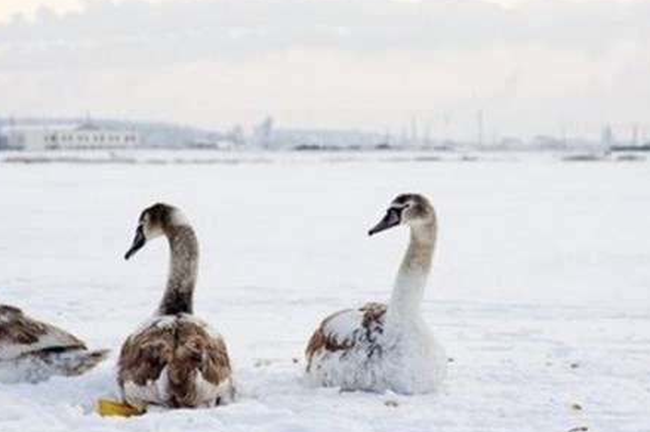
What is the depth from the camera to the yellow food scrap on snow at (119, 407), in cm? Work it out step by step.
Edges: (95, 408), (143, 410)
True span across the view ≈ 27.7 cm
Span in the image = sqrt((143 - 95)^2 + (410 - 408)^2) = 48 px
Focal length ≈ 1310 px
Distance from the camera = focal length * true span / span in the image = 1310 * 27.7 / 48 = 756.0 cm
